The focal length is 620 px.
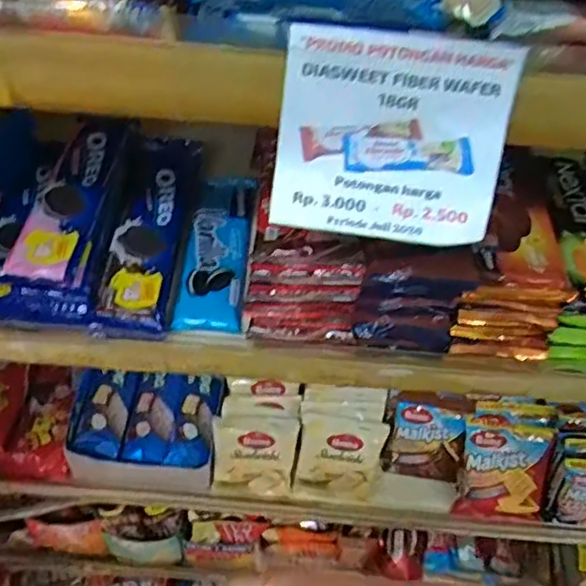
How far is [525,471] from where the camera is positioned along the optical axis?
615 mm

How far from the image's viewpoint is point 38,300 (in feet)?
1.390

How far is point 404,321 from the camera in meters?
0.407

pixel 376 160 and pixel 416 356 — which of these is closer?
pixel 376 160

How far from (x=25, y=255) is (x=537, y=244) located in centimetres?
32.9

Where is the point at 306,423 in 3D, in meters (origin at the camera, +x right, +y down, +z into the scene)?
(0.013, 0.127, 0.604)

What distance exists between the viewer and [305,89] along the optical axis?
0.841 ft

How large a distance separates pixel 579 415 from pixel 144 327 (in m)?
0.447

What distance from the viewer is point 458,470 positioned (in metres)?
0.630

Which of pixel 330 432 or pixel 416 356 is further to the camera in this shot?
pixel 330 432

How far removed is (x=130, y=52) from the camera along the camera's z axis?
26.7 centimetres

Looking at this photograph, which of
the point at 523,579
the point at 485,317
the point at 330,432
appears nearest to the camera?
the point at 485,317

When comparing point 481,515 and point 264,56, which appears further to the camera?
point 481,515

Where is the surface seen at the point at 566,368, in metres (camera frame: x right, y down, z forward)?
(0.189, 0.052, 0.429)

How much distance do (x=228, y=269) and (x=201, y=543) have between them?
1.468 ft

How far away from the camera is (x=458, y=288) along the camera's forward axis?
37.5cm

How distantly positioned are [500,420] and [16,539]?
2.025 feet

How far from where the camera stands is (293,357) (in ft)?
1.441

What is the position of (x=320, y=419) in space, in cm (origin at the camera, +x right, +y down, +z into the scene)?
(2.7, 12.3, 60.5)

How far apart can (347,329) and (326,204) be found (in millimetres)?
157

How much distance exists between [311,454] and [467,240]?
392mm

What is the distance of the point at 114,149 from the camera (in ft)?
1.558

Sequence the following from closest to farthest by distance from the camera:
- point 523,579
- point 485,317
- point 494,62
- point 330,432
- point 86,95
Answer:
1. point 494,62
2. point 86,95
3. point 485,317
4. point 330,432
5. point 523,579
